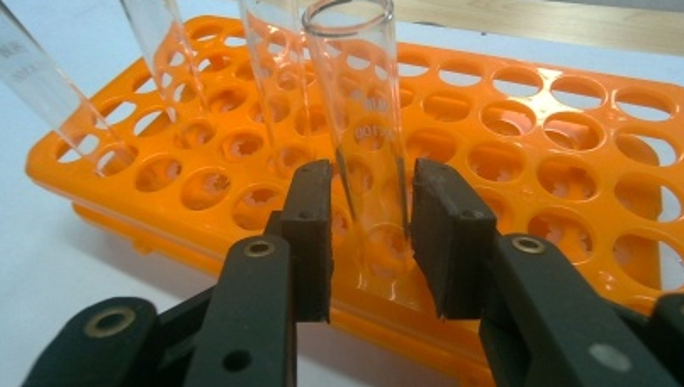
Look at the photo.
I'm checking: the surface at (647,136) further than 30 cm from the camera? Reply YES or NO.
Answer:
NO
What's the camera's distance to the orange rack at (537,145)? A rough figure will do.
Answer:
13 cm
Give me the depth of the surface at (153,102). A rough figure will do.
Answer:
17 cm
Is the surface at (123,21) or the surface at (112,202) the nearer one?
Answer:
the surface at (112,202)
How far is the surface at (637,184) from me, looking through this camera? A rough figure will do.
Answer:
12 cm
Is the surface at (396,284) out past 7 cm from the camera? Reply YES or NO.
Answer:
YES
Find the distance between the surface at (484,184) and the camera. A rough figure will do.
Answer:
12 cm
